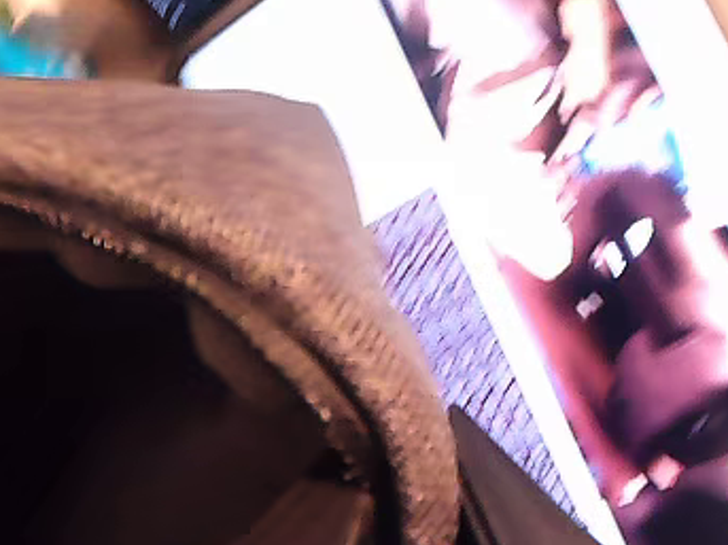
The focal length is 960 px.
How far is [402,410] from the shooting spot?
98mm

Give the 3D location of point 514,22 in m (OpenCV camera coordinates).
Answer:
(0.083, -0.137, 0.519)

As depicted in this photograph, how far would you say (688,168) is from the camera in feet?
1.566

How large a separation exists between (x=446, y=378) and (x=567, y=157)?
14.2 centimetres

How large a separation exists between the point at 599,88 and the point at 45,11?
38.4 cm

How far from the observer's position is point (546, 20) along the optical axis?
510mm

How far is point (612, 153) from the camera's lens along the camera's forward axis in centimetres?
49.6

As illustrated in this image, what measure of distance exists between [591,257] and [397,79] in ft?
0.506

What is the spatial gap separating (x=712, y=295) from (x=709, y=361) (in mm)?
33

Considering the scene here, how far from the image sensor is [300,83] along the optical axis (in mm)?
590

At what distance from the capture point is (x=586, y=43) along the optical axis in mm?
500

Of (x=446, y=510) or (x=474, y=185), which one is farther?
(x=474, y=185)

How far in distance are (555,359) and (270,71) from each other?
0.252 meters

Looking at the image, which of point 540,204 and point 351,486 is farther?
point 540,204

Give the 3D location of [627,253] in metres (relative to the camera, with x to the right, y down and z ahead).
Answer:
(0.137, -0.010, 0.495)

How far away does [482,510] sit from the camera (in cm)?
9.9

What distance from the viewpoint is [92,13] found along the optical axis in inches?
27.13

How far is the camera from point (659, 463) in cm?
49.1

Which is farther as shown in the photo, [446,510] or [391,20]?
[391,20]

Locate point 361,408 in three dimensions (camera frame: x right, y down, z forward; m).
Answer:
(0.000, 0.014, 0.097)
